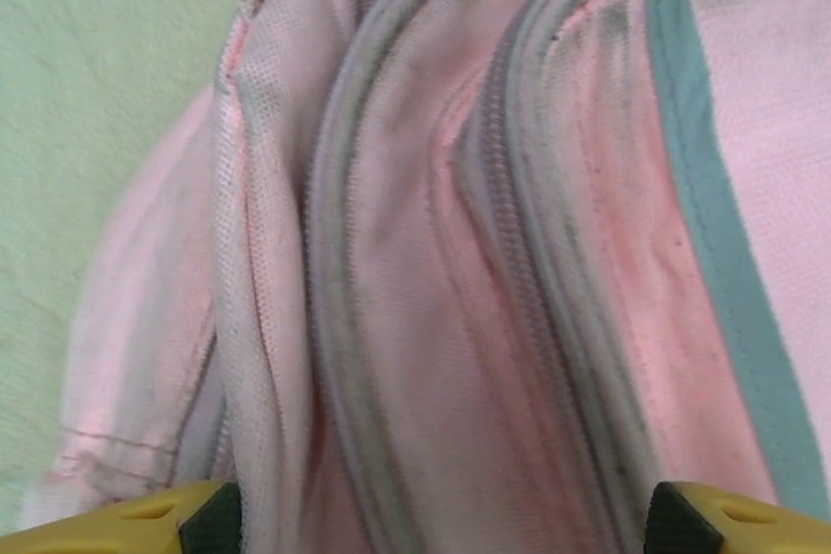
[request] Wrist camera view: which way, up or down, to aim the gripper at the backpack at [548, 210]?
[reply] up
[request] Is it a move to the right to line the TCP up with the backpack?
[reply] yes
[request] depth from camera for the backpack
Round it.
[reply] 0.10 meters
